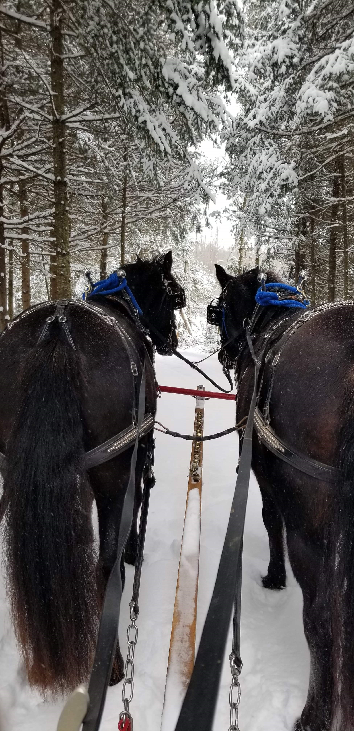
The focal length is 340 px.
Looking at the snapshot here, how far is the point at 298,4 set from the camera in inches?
212

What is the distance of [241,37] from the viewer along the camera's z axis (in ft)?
13.4

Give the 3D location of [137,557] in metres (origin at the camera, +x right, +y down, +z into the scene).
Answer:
(-0.22, 1.06, 1.90)

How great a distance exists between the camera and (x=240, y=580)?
1171 mm

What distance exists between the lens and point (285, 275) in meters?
12.8

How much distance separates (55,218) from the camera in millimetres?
5387

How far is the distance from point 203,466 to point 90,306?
324cm

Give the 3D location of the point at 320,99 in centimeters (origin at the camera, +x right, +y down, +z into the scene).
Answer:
(200, -371, 480)

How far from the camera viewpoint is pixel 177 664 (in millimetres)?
1733

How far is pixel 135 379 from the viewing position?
2.07 meters

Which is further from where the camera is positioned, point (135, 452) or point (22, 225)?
point (22, 225)

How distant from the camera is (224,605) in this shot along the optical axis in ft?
2.95

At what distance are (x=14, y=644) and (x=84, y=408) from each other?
1.62 meters

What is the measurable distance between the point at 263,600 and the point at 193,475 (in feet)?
4.55

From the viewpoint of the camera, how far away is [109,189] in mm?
6562

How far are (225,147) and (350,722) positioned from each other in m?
7.40

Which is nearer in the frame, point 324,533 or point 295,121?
point 324,533

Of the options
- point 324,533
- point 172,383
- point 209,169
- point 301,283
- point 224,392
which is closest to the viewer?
point 324,533

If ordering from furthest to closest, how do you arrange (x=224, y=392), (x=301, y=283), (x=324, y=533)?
1. (x=224, y=392)
2. (x=301, y=283)
3. (x=324, y=533)

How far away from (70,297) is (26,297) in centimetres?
371

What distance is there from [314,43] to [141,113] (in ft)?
13.0

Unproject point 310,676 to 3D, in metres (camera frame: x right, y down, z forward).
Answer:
(0.63, 1.46, 1.62)

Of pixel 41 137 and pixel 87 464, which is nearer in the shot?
pixel 87 464
